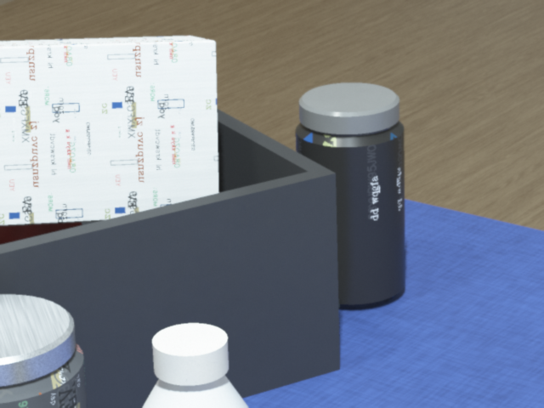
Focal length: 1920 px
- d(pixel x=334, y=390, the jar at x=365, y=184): 13.4 cm.
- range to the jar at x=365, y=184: 113.7 cm.
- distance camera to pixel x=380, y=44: 436.3 cm.
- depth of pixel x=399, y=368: 109.5 cm.
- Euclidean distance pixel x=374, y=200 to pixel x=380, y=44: 324.7 cm.
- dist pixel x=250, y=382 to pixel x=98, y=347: 10.1 cm.
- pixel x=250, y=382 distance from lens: 106.6 cm.
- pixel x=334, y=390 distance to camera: 107.2 cm.
